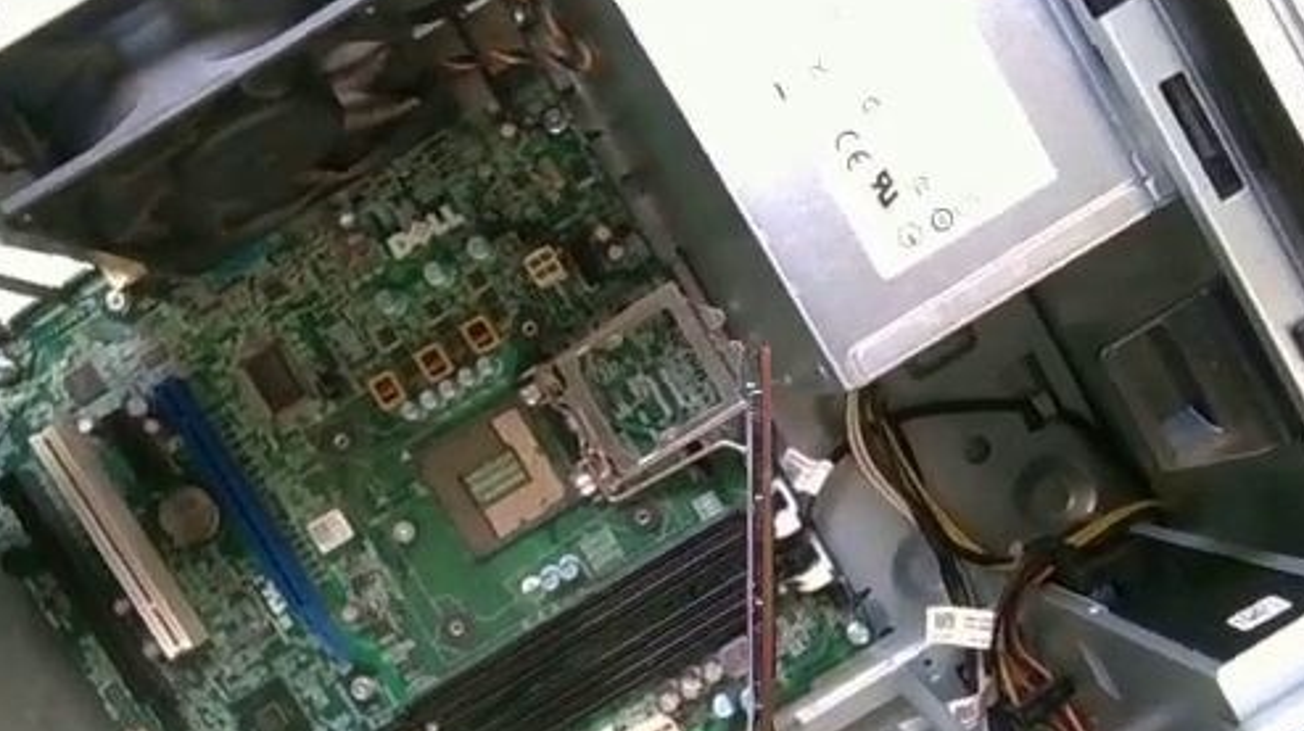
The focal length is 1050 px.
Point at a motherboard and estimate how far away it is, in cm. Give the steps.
Location: (365, 505)
Edges: (98, 695), (726, 342)
Size in the image = √((726 − 98)² + (695 − 342)²) = 720 px
Actual size ≈ 24.8 cm
Depth = focal length × actual size / size in the image = 1050 × 24.8 / 720 = 36.2 cm
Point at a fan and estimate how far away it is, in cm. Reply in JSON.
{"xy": [215, 96], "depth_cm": 20.9}
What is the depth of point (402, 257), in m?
0.351
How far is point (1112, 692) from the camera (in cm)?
30.9
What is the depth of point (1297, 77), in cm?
20.0
